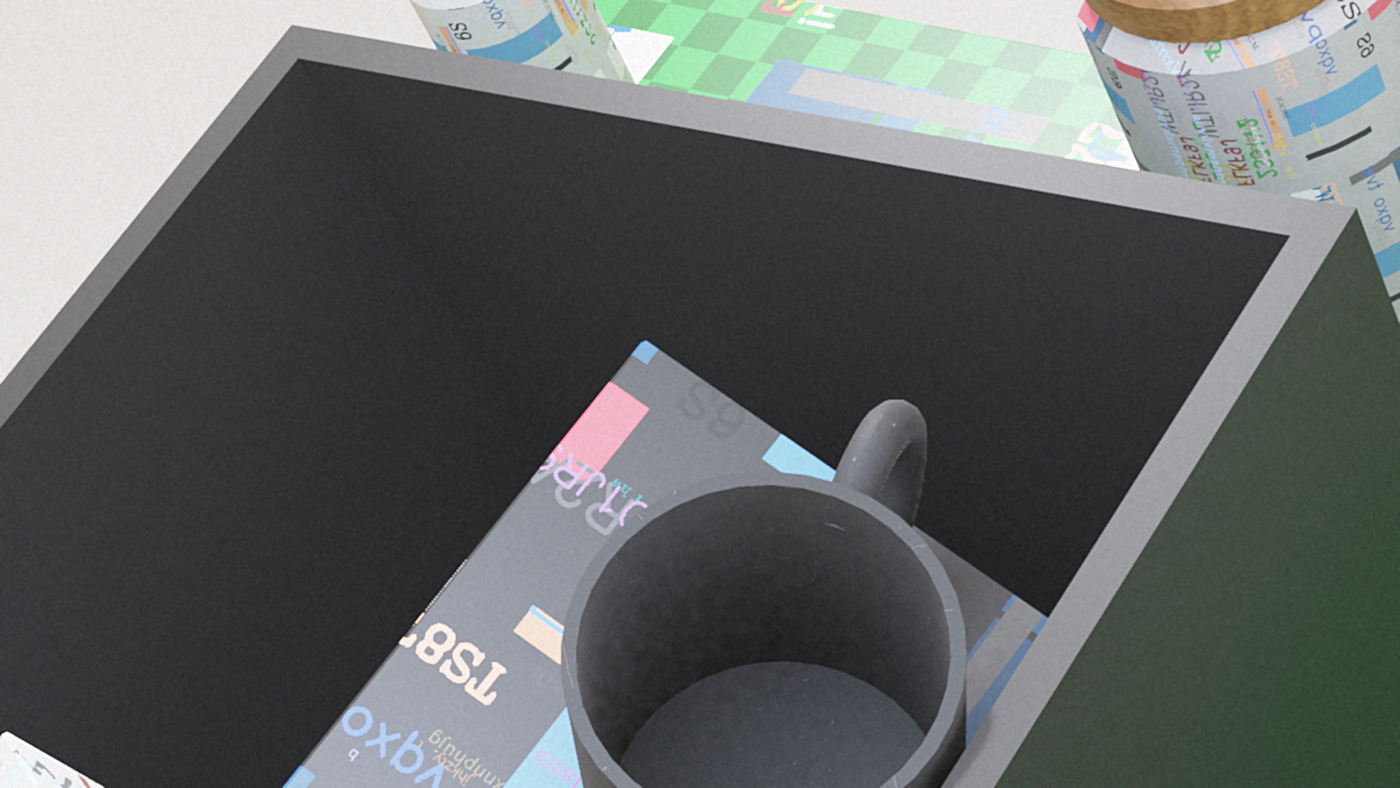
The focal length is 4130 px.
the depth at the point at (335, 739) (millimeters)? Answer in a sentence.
The distance from the camera to the point at (335, 739) is 874 mm.
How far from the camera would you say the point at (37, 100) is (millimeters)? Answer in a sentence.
The point at (37, 100) has a depth from the camera of 2669 mm.
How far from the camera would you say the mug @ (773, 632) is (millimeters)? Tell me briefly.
The mug @ (773, 632) appears at a camera distance of 859 mm.
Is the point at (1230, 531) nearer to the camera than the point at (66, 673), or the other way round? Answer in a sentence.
The nearer to the camera, of the point at (66, 673) and the point at (1230, 531), is the point at (1230, 531).
